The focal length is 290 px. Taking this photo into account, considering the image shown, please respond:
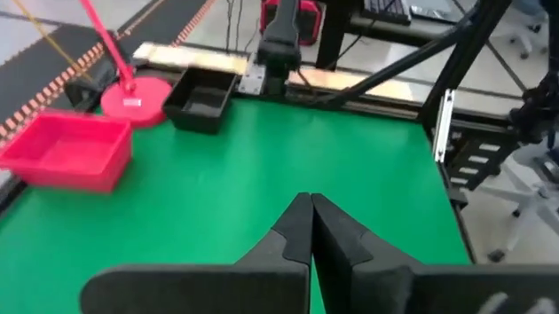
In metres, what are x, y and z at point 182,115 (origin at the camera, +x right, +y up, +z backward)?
(-0.181, 0.077, -0.537)

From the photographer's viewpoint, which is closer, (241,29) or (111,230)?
(111,230)

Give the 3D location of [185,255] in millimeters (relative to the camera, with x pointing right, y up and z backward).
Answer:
(-134, -142, -411)

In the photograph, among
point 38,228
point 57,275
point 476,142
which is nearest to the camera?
point 57,275

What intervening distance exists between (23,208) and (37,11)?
2.975m

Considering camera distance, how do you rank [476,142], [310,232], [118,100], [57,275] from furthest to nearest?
[476,142] → [118,100] → [57,275] → [310,232]

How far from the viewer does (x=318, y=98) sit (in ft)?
2.175

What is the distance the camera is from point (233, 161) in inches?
21.16

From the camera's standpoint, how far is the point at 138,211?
451 mm

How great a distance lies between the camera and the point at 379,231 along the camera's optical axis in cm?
46.5

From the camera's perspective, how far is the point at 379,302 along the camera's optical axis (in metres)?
0.045

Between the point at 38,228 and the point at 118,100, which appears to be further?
the point at 118,100

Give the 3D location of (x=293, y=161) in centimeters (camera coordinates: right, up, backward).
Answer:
(2.6, -0.9, -55.2)

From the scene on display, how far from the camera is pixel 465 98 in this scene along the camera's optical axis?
94.80 inches

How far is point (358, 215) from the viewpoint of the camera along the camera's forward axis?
485 mm

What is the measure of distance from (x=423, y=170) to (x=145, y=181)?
524 mm

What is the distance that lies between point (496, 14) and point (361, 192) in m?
0.385

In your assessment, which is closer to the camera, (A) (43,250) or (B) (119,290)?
(B) (119,290)

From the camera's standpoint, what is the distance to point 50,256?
39.2 centimetres

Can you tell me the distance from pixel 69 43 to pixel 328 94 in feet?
7.911

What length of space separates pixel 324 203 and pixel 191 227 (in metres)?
0.389

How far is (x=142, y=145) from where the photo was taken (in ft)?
1.783

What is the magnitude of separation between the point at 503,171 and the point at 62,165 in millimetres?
2059
